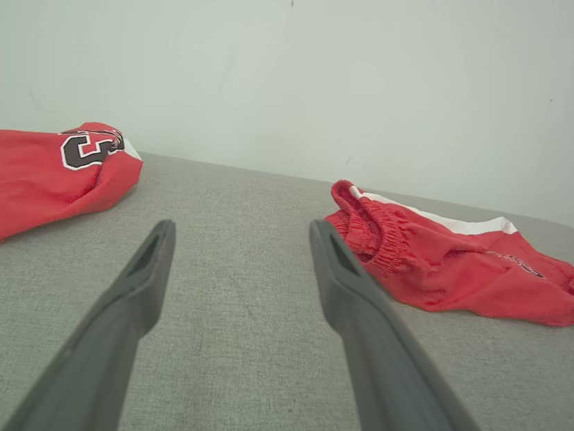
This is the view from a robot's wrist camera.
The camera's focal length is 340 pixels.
[request] Range to pixel [307, 157]? No need to be exact. Say it as you would aloud.
[reply] sixty-five centimetres
[request] Work out how far pixel [277, 92] is from pixel [298, 411]. No need to be exact. Say it as you would aloud.
[reply] forty-nine centimetres
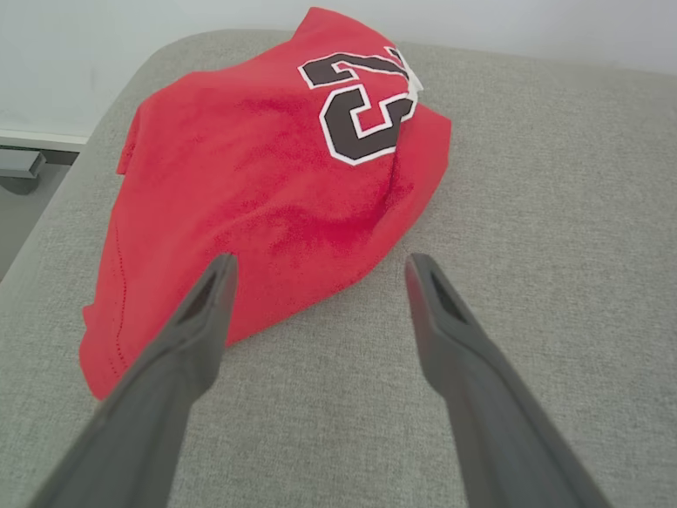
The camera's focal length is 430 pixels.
[request] Range to pixel [660, 217]? No need to be exact. Say it as you would aloud.
[reply] twenty-four centimetres
[request] Work out how far pixel [232, 129] is from pixel [88, 331]. No need to be exact. Say it as you would aloud.
[reply] twelve centimetres
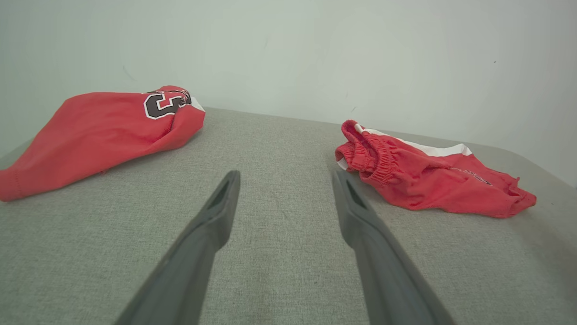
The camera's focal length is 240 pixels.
[request] Range to pixel [500, 63]? No need to be exact. Say it as you would aloud.
[reply] sixty-two centimetres
[request] Work out how far pixel [249, 115] is from pixel [541, 266]. No need to be exact. Say it as you would aloud.
[reply] forty-five centimetres
